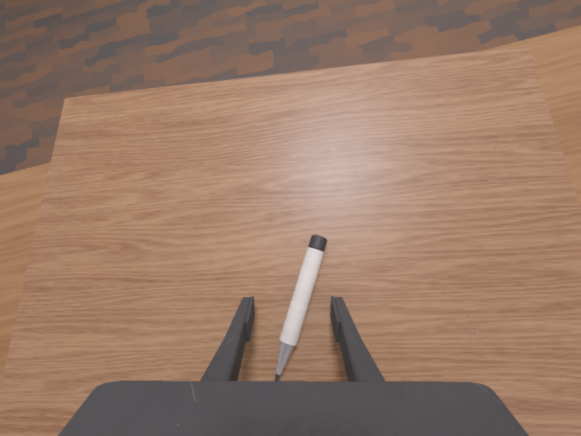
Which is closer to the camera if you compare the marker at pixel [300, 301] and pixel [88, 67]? The marker at pixel [300, 301] is the nearer one.
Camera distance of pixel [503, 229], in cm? The camera is 17.3 cm from pixel [503, 229].
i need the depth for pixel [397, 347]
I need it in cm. The depth is 16.3 cm.
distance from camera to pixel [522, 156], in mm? Maybe 183 mm.
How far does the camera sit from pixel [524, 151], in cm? 18.4 cm from the camera.
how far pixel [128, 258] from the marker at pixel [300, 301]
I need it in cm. Somewhere around 13.3 cm.
